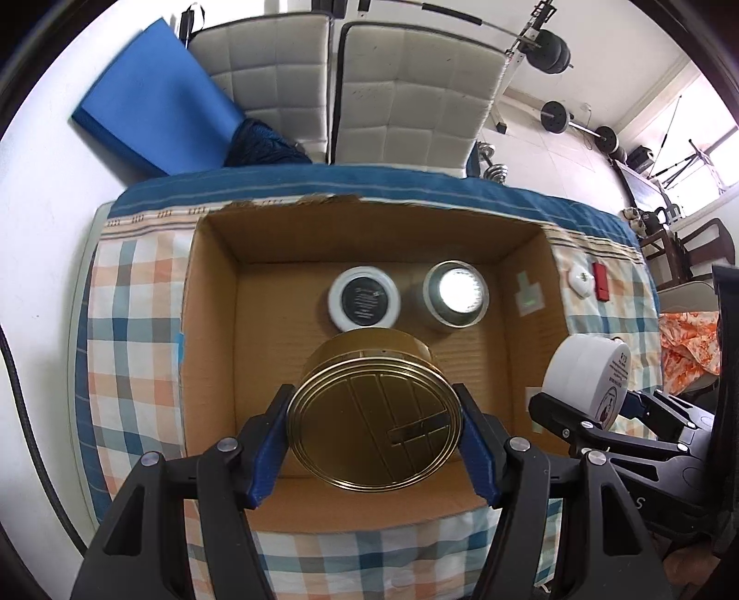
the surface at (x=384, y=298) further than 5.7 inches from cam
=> Yep
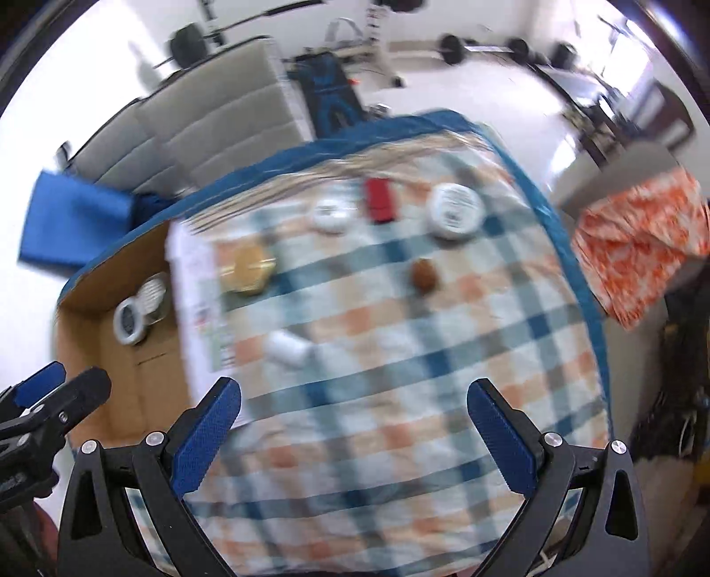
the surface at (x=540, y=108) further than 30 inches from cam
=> Yep
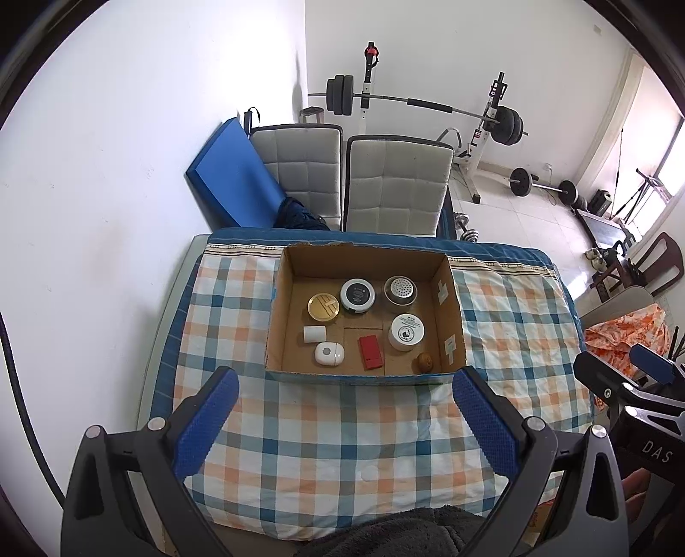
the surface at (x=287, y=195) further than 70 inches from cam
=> Nope
